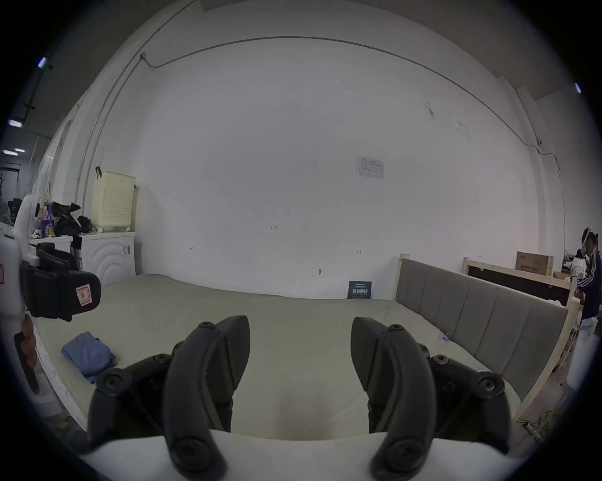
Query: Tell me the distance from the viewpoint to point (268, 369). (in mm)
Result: Maybe 469 mm.
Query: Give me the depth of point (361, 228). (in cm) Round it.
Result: It's roughly 120 cm from the lens.
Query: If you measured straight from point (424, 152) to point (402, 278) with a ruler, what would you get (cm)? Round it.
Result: About 109 cm, straight-line.
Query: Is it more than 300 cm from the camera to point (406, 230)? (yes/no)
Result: no
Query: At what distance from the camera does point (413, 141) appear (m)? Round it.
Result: Estimated at 1.18 m.
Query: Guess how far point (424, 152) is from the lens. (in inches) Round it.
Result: Depth: 46 in.
